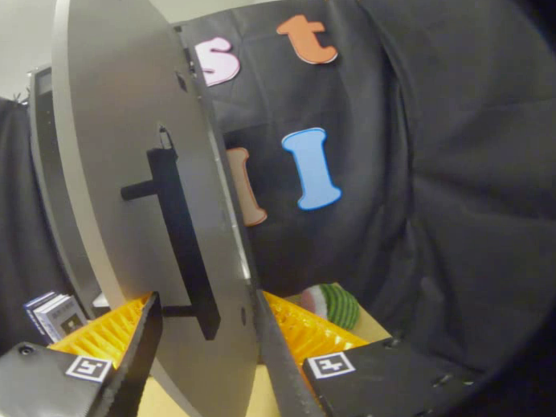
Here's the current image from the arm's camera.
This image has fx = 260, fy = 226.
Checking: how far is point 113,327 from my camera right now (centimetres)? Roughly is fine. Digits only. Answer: 9
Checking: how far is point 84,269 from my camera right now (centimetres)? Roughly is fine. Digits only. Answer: 43
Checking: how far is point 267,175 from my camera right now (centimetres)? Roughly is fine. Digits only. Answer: 95
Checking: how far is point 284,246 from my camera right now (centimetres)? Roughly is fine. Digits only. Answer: 101
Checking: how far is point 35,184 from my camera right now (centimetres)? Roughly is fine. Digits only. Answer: 71
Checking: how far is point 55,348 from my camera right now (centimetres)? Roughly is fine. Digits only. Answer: 6
